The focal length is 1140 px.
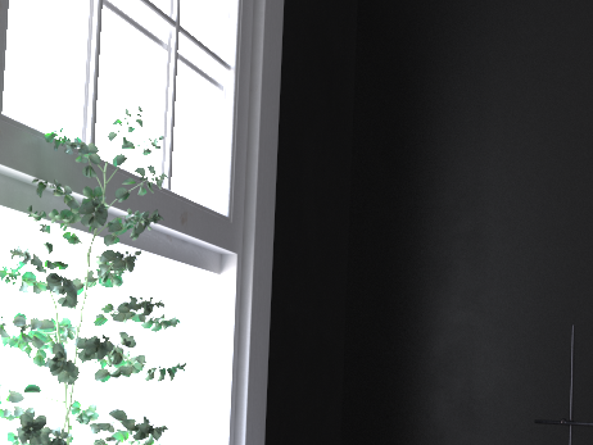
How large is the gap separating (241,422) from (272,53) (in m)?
1.18

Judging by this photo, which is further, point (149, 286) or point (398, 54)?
point (398, 54)

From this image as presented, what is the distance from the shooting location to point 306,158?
4473 mm

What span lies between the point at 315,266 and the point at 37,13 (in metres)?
2.31

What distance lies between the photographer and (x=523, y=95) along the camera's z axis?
4.92 m

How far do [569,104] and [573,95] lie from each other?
41 mm

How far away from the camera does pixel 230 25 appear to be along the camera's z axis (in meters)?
3.48

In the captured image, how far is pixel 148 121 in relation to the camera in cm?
293

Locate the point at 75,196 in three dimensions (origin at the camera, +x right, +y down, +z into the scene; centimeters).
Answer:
(-49, -6, 256)

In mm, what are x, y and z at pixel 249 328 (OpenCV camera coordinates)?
(-143, 326, 3461)

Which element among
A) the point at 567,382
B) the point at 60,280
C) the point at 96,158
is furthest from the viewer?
the point at 567,382

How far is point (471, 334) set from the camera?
4817 millimetres

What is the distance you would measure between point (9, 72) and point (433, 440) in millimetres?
2995

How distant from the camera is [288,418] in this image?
423 centimetres

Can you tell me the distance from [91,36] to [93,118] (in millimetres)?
188

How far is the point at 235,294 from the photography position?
135 inches

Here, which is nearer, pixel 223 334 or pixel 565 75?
pixel 223 334

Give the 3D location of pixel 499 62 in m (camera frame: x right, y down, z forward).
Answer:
(0.88, -0.69, 4.97)

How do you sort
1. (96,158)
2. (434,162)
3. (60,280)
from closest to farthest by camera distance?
(60,280)
(96,158)
(434,162)

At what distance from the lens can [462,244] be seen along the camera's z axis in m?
4.89

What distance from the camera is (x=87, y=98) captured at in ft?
8.62

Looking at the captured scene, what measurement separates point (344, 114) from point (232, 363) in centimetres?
188

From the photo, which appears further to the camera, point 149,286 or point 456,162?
point 456,162
